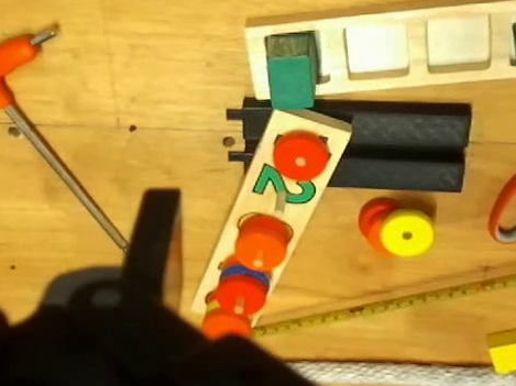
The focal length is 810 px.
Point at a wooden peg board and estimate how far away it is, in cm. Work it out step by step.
Position in the image: (424, 43)
Opposite edges: (420, 2), (428, 84)
Size in the image = sqrt((428 - 420)**2 + (84 - 2)**2) = 82 px
Actual size ~ 5.5 cm
Distance from the camera = focal length * actual size / size in the image = 810 * 5.5 / 82 = 54.3 cm
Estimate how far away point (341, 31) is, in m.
0.516
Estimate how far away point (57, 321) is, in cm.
11.4
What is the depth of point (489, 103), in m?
0.538
